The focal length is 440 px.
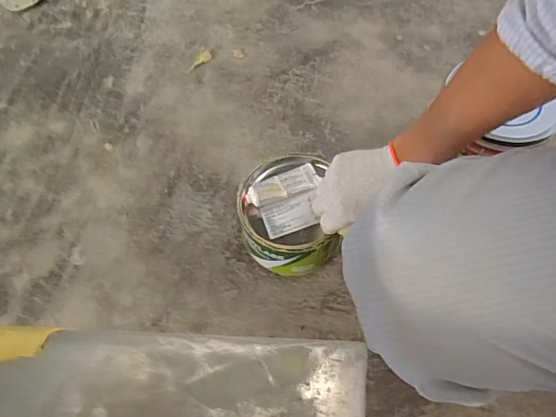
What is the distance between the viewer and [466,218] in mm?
290

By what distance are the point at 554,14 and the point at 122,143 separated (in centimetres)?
65.8

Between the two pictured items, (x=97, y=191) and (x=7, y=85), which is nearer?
(x=97, y=191)

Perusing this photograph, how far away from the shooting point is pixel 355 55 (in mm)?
850

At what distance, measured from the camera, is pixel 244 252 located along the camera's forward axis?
2.204ft

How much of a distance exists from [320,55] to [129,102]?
0.380m

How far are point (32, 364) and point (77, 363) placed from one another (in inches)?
0.83

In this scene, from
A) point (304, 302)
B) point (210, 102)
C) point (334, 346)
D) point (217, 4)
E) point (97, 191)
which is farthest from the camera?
point (217, 4)

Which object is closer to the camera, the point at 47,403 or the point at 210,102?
the point at 47,403

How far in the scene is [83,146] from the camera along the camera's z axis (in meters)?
0.771

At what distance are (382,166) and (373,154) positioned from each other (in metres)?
0.027

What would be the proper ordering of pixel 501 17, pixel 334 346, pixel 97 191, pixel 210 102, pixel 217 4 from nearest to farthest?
pixel 334 346
pixel 501 17
pixel 97 191
pixel 210 102
pixel 217 4

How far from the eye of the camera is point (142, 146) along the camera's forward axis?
0.769 meters

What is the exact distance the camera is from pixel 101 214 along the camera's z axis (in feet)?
2.322

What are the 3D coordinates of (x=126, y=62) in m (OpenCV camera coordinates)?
(-0.304, -0.292, 0.858)

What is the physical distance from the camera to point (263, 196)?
59.8 cm

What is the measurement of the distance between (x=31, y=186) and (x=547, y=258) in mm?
748

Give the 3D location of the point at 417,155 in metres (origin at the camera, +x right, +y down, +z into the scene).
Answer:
(0.145, -0.056, 0.460)

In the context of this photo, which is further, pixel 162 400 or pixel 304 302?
pixel 304 302

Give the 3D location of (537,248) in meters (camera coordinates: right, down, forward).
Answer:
(0.159, 0.024, 0.274)

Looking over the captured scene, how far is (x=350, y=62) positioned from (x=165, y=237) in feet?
1.583

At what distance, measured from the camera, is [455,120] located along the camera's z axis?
0.422m

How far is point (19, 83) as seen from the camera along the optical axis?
83.8 centimetres
